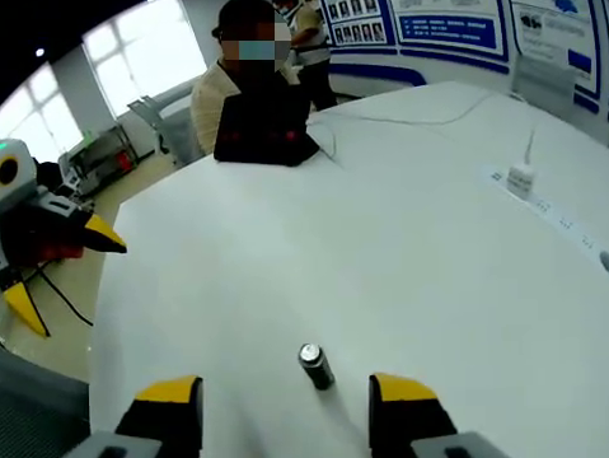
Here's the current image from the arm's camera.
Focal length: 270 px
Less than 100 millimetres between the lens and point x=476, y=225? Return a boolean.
False

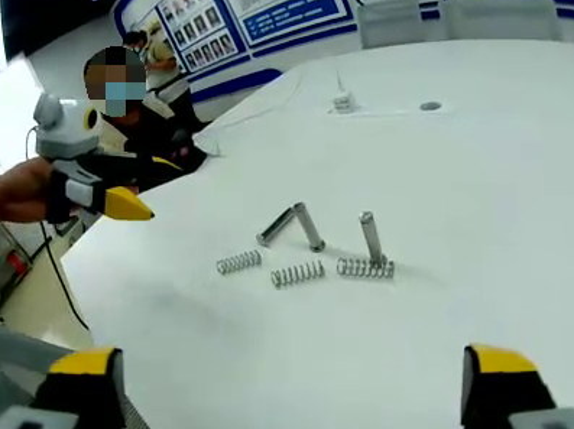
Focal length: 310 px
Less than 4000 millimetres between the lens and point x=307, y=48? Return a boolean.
True

